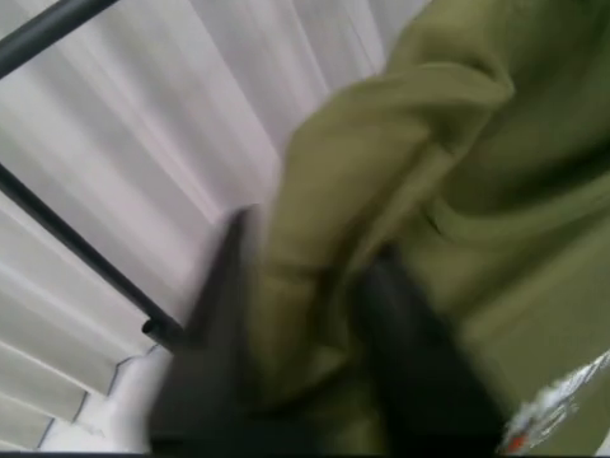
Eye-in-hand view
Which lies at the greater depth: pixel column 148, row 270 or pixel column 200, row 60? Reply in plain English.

Farther: pixel column 148, row 270

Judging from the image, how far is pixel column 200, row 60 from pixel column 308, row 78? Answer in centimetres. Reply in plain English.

approx 29.1 cm

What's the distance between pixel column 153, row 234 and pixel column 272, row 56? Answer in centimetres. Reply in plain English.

Roughly 61.2 cm in a straight line.

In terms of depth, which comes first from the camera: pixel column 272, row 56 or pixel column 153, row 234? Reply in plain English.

Pretty sure it's pixel column 272, row 56.

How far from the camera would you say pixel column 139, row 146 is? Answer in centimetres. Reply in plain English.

103.7 cm from the camera.

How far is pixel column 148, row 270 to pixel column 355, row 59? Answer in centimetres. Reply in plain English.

Best guess: 88.3 cm.

